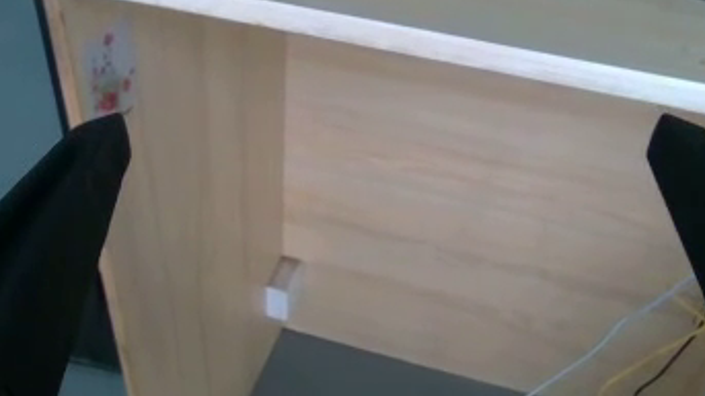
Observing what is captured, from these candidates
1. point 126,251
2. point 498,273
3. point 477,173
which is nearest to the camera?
point 126,251

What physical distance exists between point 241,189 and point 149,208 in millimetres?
250

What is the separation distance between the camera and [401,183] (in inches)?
43.16

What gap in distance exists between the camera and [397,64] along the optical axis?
960 millimetres

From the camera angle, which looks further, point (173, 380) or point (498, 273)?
point (498, 273)

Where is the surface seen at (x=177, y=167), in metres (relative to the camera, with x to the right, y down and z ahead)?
(-0.196, -0.034, 0.761)

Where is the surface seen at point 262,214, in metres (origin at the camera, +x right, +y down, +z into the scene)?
(-0.145, 0.027, 1.093)

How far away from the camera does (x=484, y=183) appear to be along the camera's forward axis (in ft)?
3.469

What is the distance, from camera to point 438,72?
95.4 centimetres

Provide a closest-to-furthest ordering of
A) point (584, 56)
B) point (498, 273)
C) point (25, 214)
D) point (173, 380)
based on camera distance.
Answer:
point (25, 214) < point (584, 56) < point (173, 380) < point (498, 273)

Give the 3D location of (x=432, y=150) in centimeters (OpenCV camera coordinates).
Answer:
(12.3, -7.2, 104.0)

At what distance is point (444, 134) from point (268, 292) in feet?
1.483

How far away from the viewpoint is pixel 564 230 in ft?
3.529

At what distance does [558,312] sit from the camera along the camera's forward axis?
1.190 m

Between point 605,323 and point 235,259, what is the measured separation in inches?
25.03

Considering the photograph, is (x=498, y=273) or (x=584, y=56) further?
(x=498, y=273)

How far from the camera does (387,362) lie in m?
1.362

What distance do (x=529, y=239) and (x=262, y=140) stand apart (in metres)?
0.457

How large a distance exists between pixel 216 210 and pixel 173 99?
236 mm

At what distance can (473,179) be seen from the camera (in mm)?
1056

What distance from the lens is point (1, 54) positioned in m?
2.064

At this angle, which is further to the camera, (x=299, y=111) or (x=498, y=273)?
(x=498, y=273)

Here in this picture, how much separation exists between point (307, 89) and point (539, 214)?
411mm
